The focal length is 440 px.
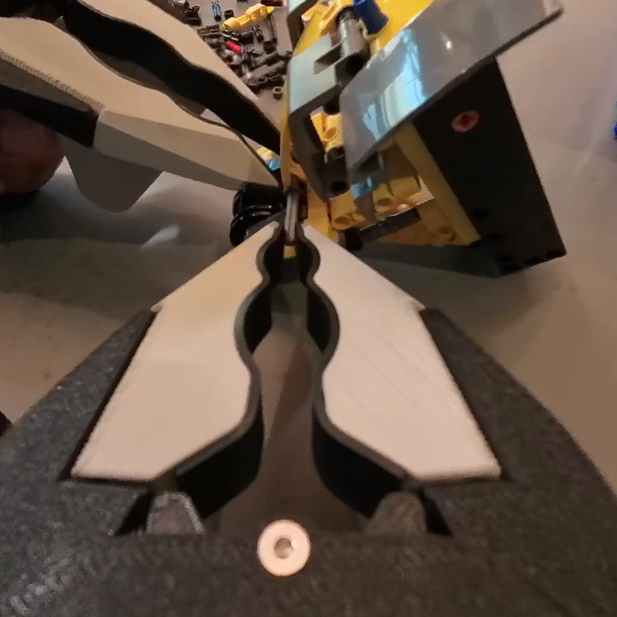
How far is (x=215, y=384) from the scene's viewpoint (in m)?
0.08

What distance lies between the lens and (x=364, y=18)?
0.10 m

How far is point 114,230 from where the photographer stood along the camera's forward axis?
0.21 meters

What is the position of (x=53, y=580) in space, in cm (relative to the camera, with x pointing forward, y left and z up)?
(5.2, 2.9, -3.0)

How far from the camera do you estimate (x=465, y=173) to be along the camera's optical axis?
131 millimetres

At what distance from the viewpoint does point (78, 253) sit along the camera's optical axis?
0.20 m

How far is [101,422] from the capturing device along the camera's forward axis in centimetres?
7.3

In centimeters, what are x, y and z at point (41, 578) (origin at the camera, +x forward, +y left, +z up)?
(5.3, 3.1, -3.1)

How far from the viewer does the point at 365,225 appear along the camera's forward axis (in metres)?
0.16

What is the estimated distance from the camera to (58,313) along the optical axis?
18.9 cm
